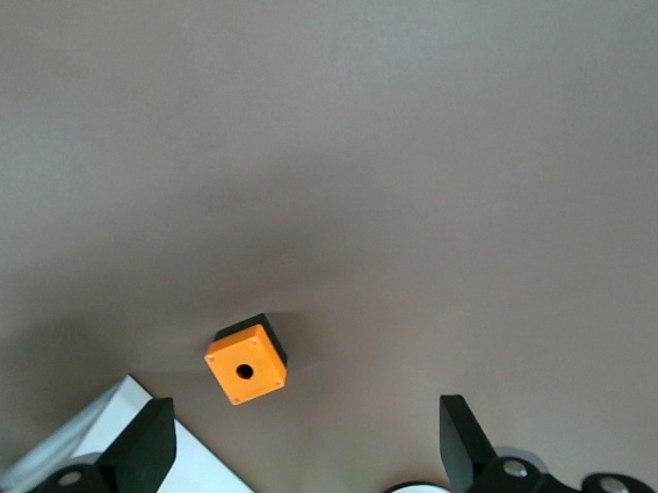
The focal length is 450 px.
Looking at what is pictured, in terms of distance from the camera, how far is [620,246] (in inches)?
22.16

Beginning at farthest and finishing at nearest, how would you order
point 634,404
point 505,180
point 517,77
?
1. point 634,404
2. point 505,180
3. point 517,77

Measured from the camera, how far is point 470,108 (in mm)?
512

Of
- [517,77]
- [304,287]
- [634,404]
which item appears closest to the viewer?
[517,77]

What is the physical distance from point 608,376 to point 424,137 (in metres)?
0.432

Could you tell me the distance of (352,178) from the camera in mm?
538

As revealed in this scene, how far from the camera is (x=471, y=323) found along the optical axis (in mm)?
598

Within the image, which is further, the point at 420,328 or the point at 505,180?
the point at 420,328

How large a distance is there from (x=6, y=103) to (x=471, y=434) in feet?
1.989

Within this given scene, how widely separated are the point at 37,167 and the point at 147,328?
0.787ft

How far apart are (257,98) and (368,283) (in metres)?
0.264

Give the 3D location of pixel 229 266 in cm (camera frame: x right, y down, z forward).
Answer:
(-12.7, 2.5, 57.4)

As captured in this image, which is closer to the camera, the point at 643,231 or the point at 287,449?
the point at 643,231

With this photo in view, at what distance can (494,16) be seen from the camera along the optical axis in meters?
0.482

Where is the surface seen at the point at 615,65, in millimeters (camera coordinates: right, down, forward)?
(325, -206, 496)

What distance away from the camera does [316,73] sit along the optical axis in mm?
502

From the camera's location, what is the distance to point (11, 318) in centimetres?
59.9

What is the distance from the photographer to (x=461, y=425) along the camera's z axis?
0.411ft

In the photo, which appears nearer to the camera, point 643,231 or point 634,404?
point 643,231

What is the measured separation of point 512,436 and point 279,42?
62.3cm

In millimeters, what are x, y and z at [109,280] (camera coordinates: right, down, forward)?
(-282, 43, 582)

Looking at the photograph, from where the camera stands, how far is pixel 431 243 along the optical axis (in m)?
0.563

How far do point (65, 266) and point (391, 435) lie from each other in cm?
50.2
